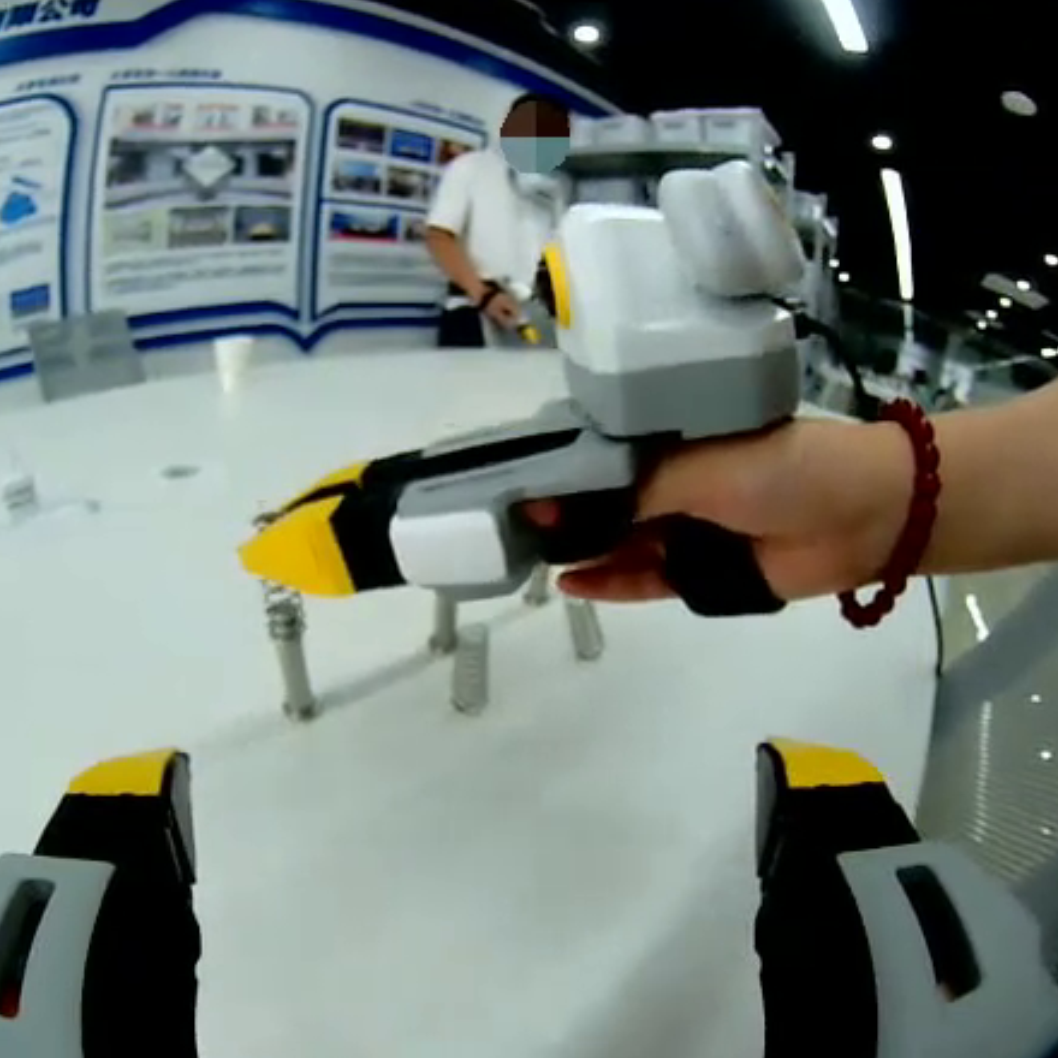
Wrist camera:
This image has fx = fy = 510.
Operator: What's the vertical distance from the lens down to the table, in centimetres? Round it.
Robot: About 18 centimeters
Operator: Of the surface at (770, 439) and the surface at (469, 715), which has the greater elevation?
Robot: The surface at (770, 439)
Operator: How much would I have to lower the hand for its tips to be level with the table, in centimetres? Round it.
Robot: About 8 centimeters
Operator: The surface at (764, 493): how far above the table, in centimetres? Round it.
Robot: About 14 centimeters
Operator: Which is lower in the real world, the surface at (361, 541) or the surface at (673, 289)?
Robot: The surface at (361, 541)
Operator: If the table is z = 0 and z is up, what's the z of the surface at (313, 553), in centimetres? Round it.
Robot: About 10 centimeters
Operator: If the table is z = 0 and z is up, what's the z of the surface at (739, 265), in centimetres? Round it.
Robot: About 19 centimeters
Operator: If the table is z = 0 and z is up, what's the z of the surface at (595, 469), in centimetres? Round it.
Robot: About 14 centimeters
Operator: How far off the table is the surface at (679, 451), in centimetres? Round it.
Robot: About 14 centimeters
